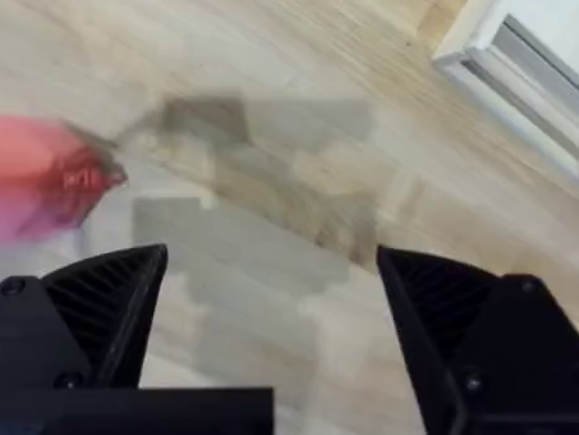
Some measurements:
**Question:** Say the depth of the spot at [326, 155]. Tell me briefly.
**Answer:** 37.2 cm or so.

**Question:** Say the depth of the spot at [311, 387]. Tell me briefly.
**Answer:** 40.2 cm or so.

**Question:** Say the depth of the spot at [313, 389]. Tell me briefly.
**Answer:** 40.2 cm or so.

**Question:** Say the depth of the spot at [41, 178]. Tell me briefly.
**Answer:** 25.2 cm or so.

**Question:** Say the depth of the spot at [108, 41]. Tell me briefly.
**Answer:** 31.9 cm or so.

**Question:** Say the depth of the spot at [338, 197]. Tell me briefly.
**Answer:** 38.0 cm or so.

**Question:** Along the viewing direction, how far away is the spot at [347, 147]? Tell me briefly.
**Answer:** Approximately 37.5 cm.

